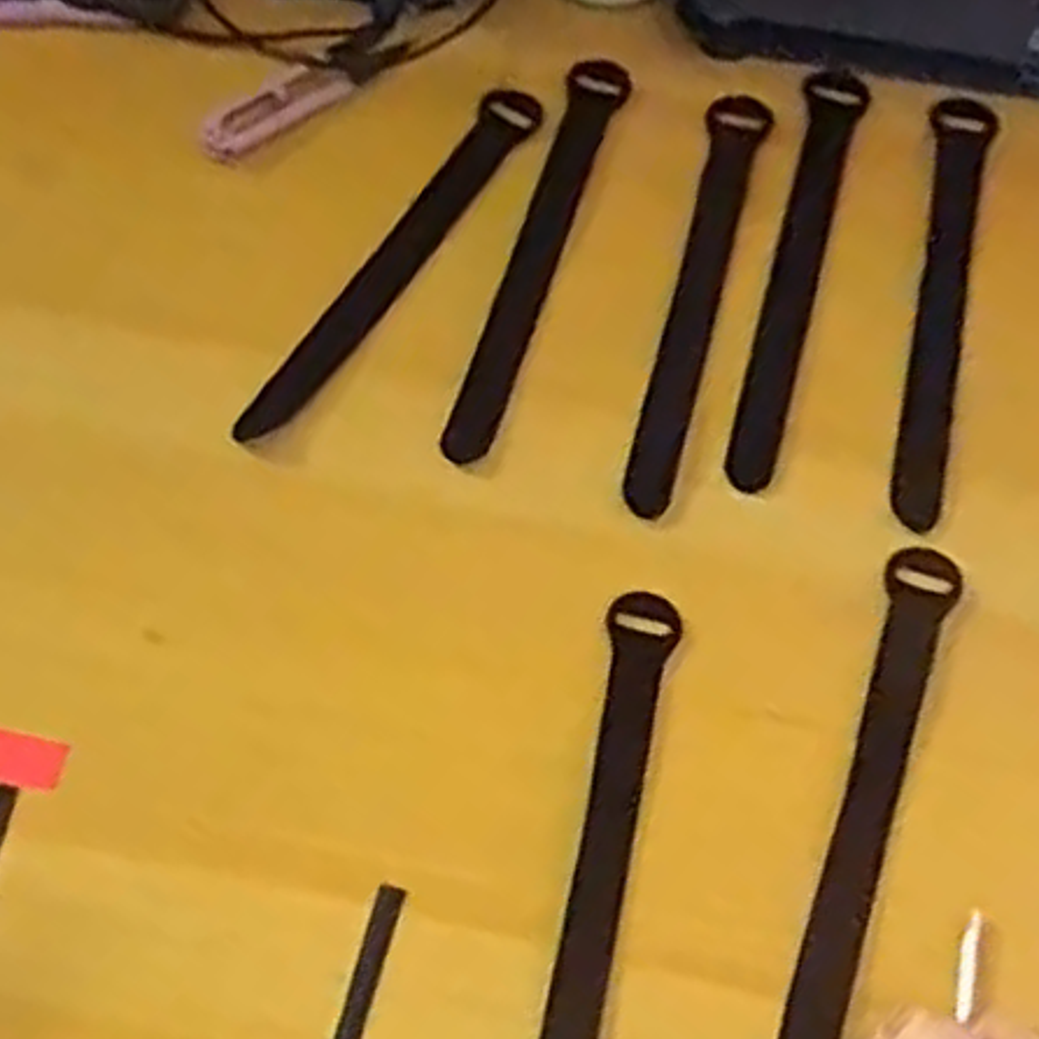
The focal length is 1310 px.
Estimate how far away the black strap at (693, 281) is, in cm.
51.5
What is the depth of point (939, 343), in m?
0.509
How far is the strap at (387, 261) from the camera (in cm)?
52.4
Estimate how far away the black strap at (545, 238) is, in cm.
52.8
